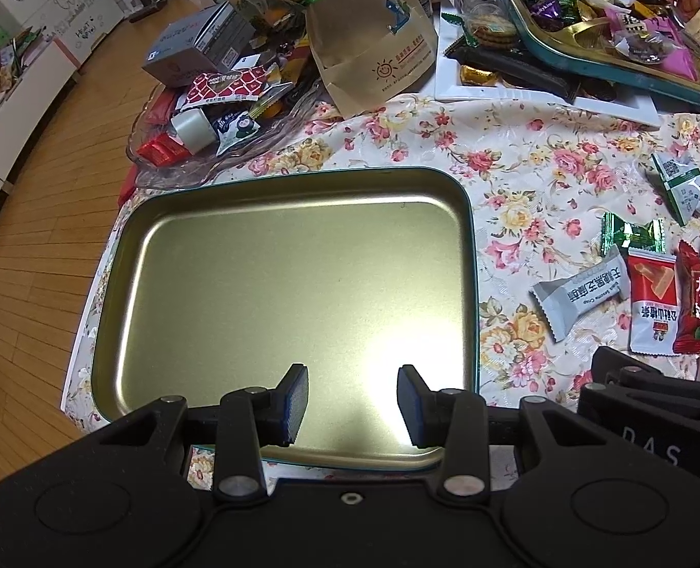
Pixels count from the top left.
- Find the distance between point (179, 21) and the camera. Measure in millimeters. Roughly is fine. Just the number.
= 351
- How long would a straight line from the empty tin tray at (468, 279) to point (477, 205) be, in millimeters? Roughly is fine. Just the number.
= 63
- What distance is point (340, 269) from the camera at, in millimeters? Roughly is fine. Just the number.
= 285
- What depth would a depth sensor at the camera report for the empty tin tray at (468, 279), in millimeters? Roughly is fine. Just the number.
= 258
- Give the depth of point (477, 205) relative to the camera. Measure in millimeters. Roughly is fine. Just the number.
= 279
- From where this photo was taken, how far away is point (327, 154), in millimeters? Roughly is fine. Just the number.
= 318
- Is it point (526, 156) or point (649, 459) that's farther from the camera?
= point (526, 156)
